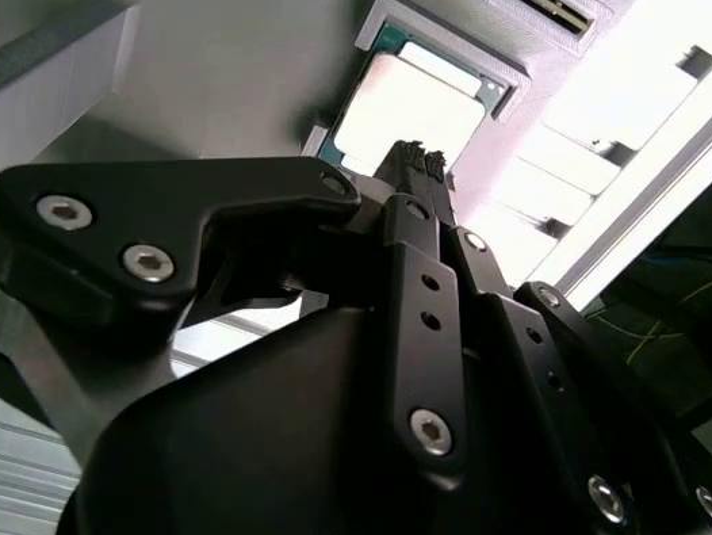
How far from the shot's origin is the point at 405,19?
16.6 cm

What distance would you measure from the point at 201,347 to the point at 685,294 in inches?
52.93

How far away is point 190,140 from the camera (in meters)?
0.21

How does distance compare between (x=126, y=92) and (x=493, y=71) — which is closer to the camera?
(x=493, y=71)

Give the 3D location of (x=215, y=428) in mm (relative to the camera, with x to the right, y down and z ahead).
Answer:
(-17, 19, 64)

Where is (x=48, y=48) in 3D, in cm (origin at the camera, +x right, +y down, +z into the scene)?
(-7.9, -5.6, 14.0)

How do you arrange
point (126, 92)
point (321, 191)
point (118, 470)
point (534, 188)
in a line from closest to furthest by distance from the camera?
point (118, 470) → point (321, 191) → point (126, 92) → point (534, 188)

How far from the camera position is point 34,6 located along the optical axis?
0.18 metres

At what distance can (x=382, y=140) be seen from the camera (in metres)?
0.19

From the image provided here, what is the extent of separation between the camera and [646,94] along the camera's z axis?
0.639 feet

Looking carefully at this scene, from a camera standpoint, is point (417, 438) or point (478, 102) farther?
point (478, 102)

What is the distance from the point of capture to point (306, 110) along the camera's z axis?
0.20m

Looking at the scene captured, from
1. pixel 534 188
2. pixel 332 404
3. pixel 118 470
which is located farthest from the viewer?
pixel 534 188

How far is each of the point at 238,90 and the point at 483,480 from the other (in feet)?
0.53

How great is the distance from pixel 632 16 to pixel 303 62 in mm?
113

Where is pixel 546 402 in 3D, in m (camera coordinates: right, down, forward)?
(0.031, 0.022, 0.085)

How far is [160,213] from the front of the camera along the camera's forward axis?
0.08 m

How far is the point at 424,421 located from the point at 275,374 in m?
0.02

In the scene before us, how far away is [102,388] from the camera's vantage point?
0.07m

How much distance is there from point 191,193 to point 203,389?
38 mm

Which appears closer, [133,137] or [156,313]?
[156,313]

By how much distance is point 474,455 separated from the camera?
3.14 inches

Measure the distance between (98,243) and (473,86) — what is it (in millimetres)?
138
